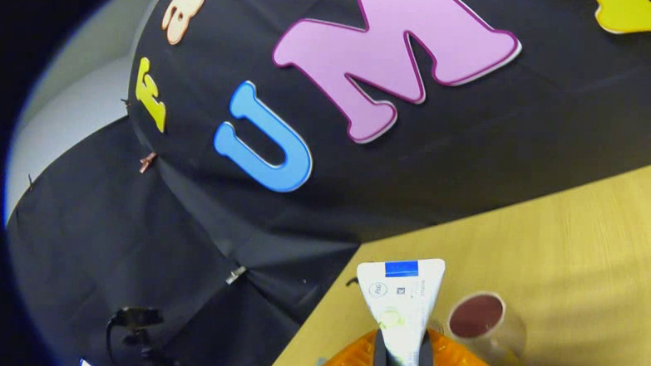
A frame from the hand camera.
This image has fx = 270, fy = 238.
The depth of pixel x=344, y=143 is 0.570 meters.
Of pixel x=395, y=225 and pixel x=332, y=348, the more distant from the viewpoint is pixel x=395, y=225.
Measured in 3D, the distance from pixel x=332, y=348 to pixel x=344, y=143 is 0.535 meters.
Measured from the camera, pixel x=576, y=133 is 0.289 meters away.
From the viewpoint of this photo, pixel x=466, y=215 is 0.566 meters away.
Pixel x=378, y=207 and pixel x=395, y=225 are 0.094 meters apart.
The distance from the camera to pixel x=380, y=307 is 0.130 meters.
